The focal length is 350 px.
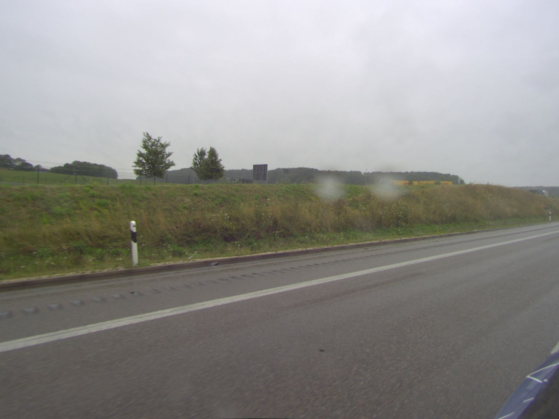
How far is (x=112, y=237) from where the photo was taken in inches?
404

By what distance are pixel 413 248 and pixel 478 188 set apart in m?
37.7

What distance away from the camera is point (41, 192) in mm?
10817

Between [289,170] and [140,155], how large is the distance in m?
24.2

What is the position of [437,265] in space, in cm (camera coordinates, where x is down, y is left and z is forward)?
(139, -408, 924)

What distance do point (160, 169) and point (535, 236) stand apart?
101 ft

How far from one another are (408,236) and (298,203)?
18.6 feet

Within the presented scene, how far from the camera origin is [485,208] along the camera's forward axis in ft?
124

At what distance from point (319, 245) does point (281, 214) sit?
9.72ft

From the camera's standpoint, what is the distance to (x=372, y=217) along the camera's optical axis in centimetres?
2006

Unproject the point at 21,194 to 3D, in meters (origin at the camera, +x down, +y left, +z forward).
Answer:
(-0.46, 8.00, 10.31)

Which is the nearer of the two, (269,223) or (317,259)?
(317,259)

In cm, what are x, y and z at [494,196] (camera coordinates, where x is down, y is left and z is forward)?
(-167, -2749, 4618)

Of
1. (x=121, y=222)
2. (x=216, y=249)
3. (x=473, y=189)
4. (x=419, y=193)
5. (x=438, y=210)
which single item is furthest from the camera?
(x=473, y=189)

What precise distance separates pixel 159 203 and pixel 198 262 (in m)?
5.22

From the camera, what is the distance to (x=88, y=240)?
983 centimetres

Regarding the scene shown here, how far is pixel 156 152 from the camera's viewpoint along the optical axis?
33.6 meters

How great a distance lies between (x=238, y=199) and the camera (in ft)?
52.1

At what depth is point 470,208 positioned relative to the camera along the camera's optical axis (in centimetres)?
3401

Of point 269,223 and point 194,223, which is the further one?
point 269,223

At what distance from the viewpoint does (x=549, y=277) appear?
25.6ft

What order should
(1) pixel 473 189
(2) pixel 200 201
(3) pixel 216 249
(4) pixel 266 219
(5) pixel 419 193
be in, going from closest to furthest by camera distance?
(3) pixel 216 249, (2) pixel 200 201, (4) pixel 266 219, (5) pixel 419 193, (1) pixel 473 189

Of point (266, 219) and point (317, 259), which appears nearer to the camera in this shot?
point (317, 259)
